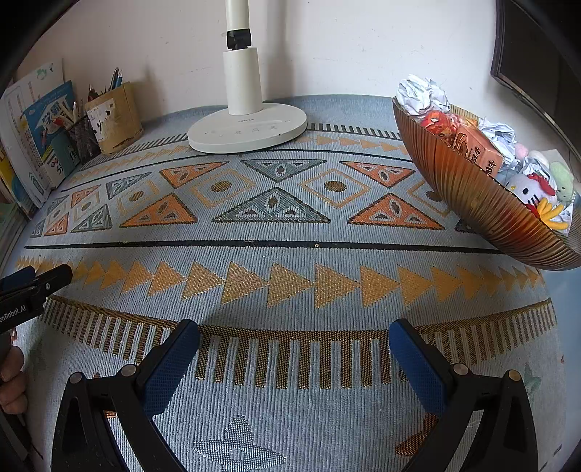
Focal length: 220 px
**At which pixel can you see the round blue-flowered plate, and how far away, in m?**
I can't find the round blue-flowered plate in this picture.

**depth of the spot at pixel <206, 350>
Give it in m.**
0.105 m.

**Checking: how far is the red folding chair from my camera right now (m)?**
I can't spot any red folding chair.

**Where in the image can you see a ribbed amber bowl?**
<468, 196>

